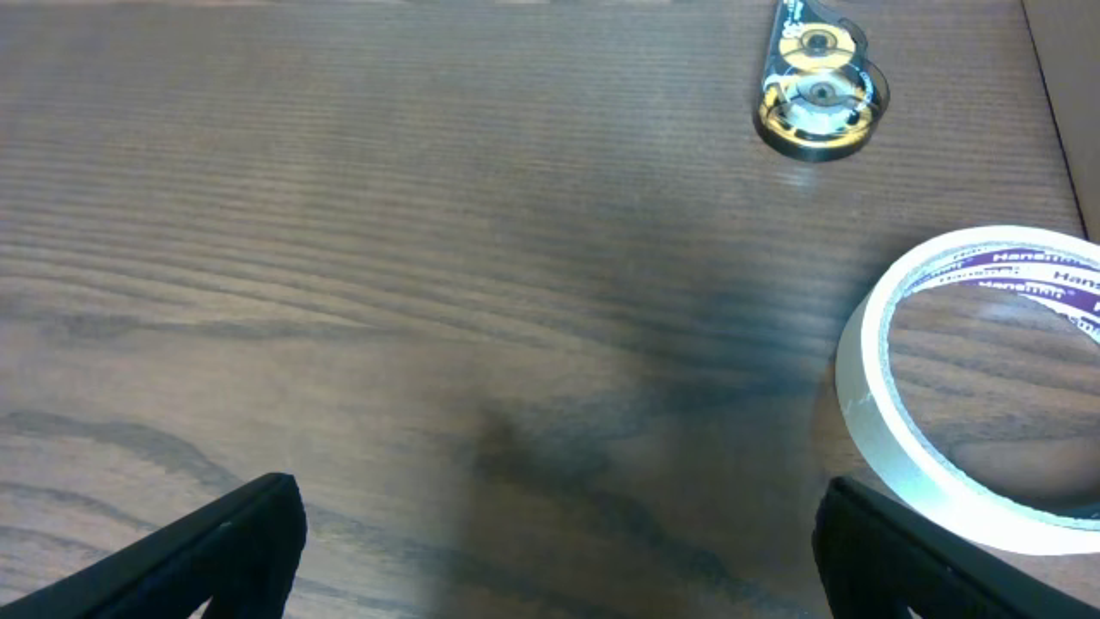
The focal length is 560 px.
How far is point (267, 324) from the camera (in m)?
0.214
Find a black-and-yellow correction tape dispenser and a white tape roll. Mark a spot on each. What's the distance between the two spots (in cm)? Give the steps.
Black-and-yellow correction tape dispenser: pixel (822, 86), depth ≈ 21.3 cm
White tape roll: pixel (1037, 263), depth ≈ 16.8 cm
Gap across the image ≈ 8.4 cm
Depth gap = 21.3 - 16.8 = 4.5 cm
Straight-line distance = √(gap across the image² + depth gap²) = √(8.4² + 4.5²) = 9.5 cm
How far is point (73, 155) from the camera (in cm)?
27.2
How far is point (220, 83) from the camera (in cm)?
28.0
